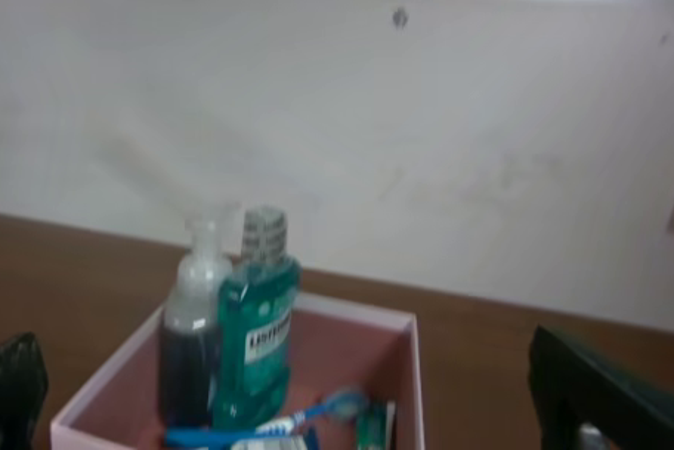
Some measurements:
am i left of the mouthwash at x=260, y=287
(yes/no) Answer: No
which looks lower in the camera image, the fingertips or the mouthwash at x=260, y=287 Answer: The fingertips
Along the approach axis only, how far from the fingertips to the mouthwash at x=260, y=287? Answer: 20.1 cm
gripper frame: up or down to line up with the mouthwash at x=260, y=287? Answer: Down
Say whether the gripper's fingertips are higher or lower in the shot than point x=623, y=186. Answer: Lower
